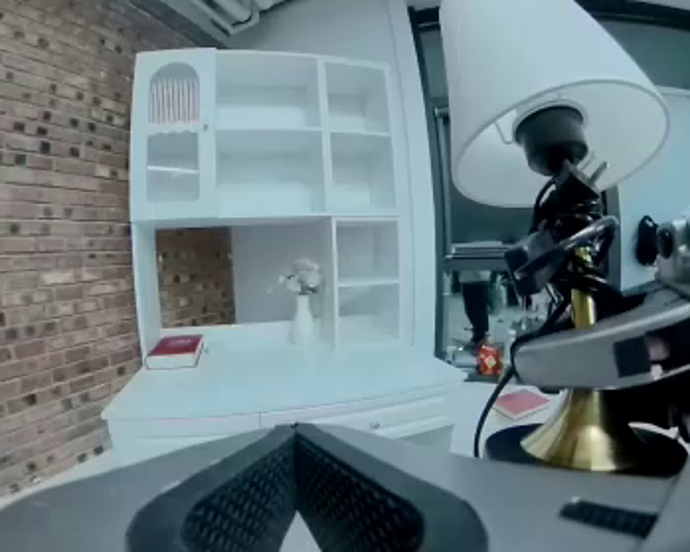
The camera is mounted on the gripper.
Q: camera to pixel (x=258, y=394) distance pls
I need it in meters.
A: around 0.732 m
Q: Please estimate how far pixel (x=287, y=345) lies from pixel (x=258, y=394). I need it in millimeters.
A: around 440 mm
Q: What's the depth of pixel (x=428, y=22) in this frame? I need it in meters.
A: around 1.438 m
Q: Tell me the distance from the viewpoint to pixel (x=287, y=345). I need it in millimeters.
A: around 1170 mm
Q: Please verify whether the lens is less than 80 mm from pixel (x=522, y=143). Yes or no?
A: no
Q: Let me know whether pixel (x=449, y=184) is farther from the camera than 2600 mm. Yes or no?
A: no
